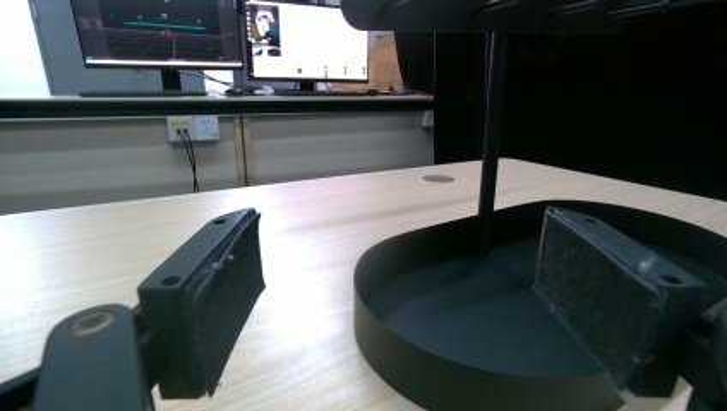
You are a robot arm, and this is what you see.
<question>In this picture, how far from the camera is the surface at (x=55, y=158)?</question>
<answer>47.1 in.</answer>
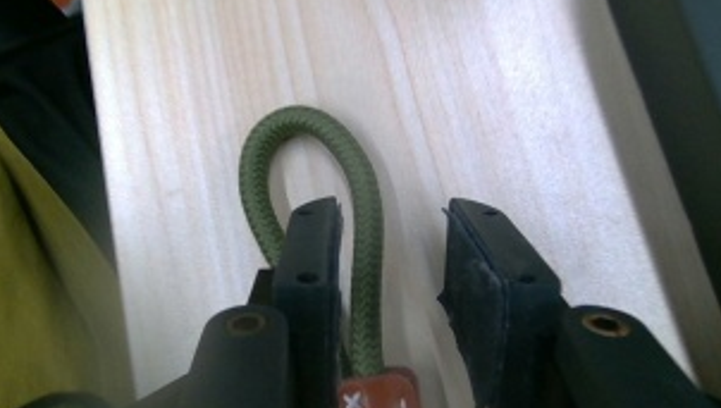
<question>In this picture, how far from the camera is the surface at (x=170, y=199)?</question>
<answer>5.4 in.</answer>
